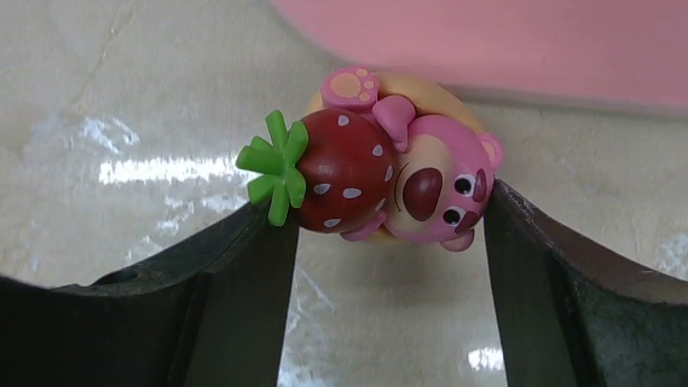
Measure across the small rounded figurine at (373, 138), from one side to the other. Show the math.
Actual size ≈ 4.8 cm
Edge pixels: (353, 239), (387, 73)
Apparent size = √((387 - 353)² + (239 - 73)²) = 169 px
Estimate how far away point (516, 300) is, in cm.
10.6
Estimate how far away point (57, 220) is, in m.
0.19
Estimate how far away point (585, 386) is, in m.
0.07
